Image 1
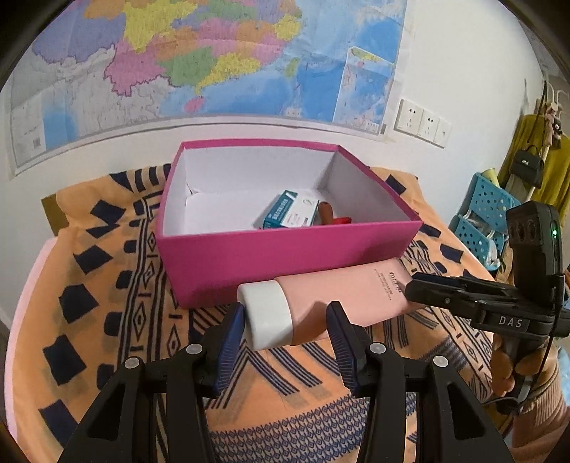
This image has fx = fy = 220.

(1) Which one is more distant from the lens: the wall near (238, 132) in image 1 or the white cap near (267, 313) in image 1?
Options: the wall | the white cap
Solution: the wall
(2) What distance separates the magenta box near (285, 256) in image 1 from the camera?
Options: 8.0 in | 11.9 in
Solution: 8.0 in
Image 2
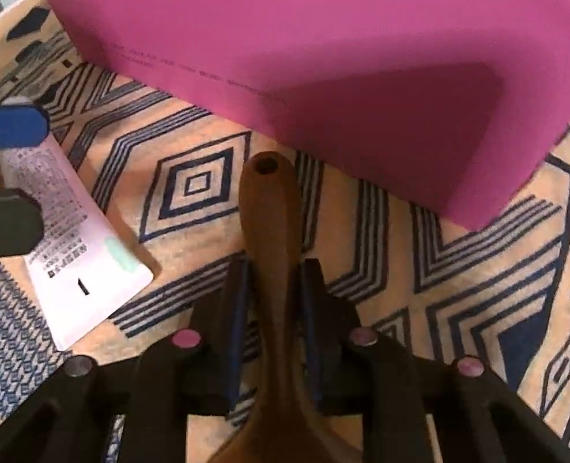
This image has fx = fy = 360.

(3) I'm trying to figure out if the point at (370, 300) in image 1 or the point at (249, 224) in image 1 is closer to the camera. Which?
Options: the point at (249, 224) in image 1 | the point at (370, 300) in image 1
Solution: the point at (370, 300) in image 1
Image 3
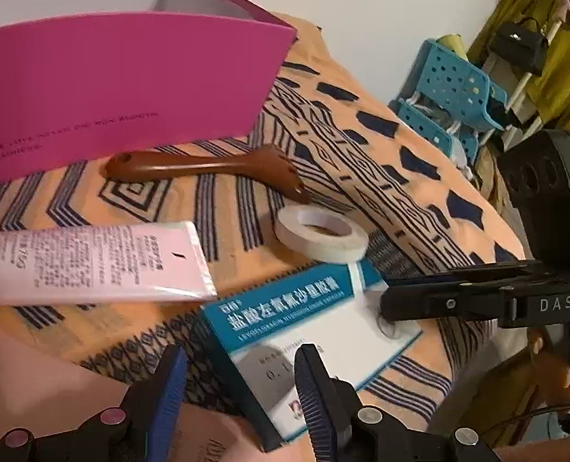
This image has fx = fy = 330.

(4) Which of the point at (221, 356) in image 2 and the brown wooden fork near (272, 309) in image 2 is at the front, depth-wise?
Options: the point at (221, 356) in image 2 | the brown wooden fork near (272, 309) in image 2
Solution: the point at (221, 356) in image 2
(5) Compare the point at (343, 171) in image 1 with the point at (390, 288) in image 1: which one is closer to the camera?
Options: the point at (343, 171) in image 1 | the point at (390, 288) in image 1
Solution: the point at (390, 288) in image 1
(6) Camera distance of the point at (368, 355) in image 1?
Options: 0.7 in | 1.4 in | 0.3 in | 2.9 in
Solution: 2.9 in
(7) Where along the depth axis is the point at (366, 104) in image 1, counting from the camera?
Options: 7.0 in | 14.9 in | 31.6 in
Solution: 14.9 in
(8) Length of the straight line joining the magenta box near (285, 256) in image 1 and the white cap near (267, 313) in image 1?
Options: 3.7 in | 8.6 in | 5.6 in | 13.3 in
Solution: 3.7 in
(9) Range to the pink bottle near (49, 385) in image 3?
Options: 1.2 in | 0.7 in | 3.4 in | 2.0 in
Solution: 3.4 in
